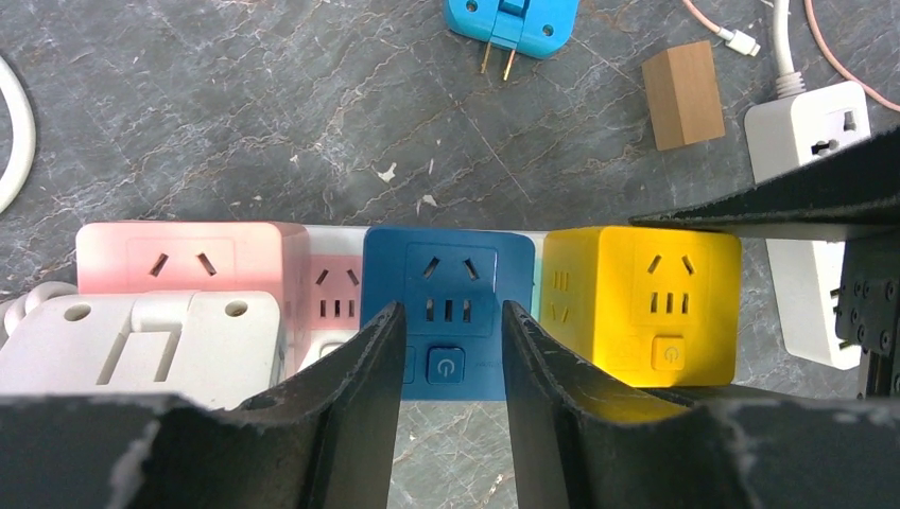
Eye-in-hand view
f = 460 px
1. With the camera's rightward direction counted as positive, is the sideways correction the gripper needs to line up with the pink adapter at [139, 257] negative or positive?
negative
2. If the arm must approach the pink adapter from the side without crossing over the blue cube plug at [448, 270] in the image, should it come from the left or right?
left
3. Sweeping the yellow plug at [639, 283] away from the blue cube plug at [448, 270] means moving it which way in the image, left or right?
right
